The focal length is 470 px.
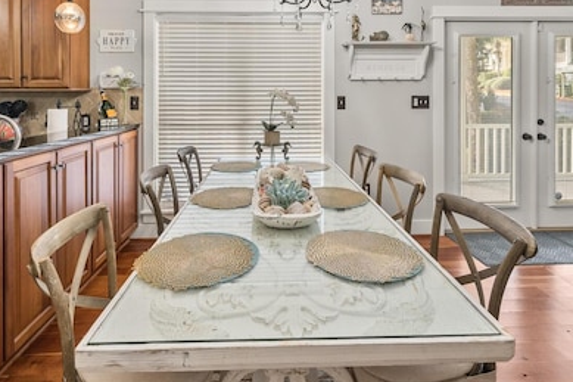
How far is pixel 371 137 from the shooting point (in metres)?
4.12

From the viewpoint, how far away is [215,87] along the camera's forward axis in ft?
13.3

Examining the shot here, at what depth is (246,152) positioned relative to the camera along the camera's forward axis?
13.6ft

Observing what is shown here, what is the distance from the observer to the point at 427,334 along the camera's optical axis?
877 millimetres

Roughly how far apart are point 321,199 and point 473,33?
297 cm

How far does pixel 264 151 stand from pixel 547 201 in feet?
8.56

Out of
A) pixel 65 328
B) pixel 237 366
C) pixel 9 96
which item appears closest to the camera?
pixel 237 366

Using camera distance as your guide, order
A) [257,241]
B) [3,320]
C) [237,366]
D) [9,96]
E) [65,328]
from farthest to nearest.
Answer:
[9,96] > [3,320] > [257,241] > [65,328] > [237,366]

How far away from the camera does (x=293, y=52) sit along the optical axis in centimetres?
401

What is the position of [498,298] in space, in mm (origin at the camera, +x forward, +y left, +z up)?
(1306, -566, -282)

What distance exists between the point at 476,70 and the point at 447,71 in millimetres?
279

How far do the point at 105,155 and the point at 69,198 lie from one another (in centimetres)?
66

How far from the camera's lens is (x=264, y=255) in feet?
4.19

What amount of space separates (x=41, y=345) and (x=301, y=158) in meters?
2.00

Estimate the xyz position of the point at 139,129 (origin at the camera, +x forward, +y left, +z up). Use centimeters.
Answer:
(401, 127, 54)

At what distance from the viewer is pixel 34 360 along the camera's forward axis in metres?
2.25

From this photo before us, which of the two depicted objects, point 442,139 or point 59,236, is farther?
point 442,139

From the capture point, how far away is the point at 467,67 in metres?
4.14

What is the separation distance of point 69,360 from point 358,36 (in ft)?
11.3

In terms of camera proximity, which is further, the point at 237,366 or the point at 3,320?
the point at 3,320

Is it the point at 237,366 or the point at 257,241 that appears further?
the point at 257,241

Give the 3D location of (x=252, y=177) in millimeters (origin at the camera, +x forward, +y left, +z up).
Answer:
(2489, 180, 76)

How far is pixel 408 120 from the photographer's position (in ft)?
13.5
